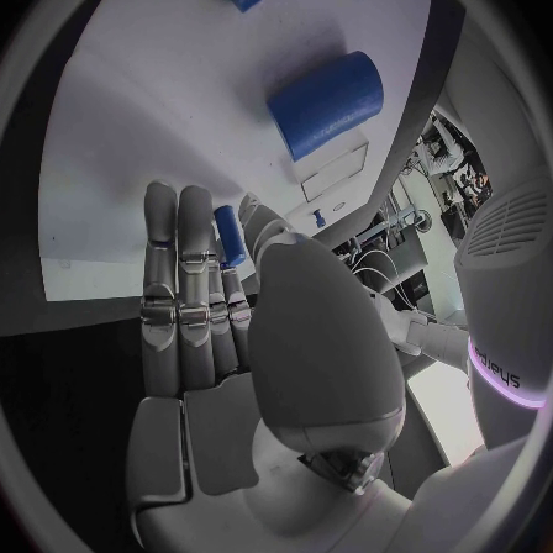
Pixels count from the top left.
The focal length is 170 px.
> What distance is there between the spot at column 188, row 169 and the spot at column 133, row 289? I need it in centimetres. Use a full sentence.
The spot at column 133, row 289 lies at a distance from the spot at column 188, row 169 of about 17.7cm.
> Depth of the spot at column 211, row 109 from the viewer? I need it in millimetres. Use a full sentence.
The spot at column 211, row 109 appears at a camera distance of 64mm.
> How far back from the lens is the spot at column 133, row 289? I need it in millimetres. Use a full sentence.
From the lens, the spot at column 133, row 289 is about 175mm away.
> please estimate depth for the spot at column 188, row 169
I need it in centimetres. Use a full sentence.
The depth of the spot at column 188, row 169 is 8.8cm.
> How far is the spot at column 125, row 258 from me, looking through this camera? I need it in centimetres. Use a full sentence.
The spot at column 125, row 258 has a depth from the camera of 11.5cm.
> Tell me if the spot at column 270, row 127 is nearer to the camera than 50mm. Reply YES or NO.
NO.
